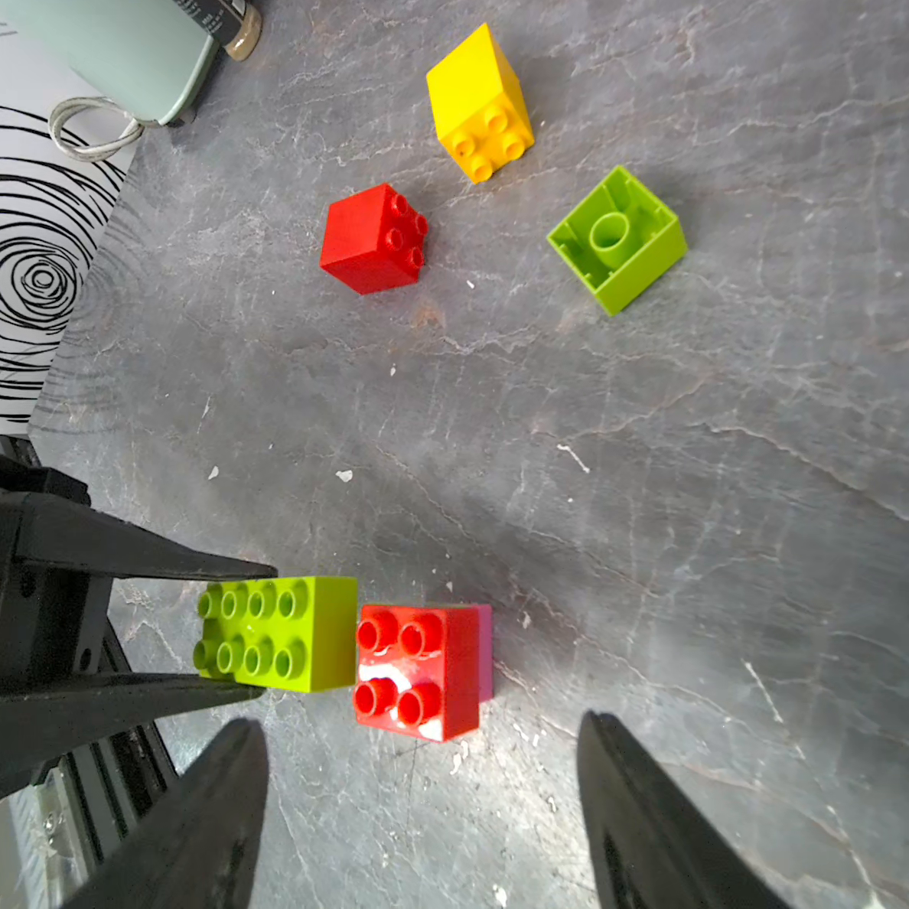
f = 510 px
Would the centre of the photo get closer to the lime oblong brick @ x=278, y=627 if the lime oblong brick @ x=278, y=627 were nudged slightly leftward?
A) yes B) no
B
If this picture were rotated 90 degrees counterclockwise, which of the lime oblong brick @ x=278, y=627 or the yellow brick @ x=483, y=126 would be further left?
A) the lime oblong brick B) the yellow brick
B
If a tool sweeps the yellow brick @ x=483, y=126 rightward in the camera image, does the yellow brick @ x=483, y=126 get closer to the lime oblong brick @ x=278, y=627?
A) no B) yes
A
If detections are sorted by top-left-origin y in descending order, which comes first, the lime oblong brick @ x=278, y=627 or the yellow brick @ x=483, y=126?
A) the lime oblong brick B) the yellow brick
A
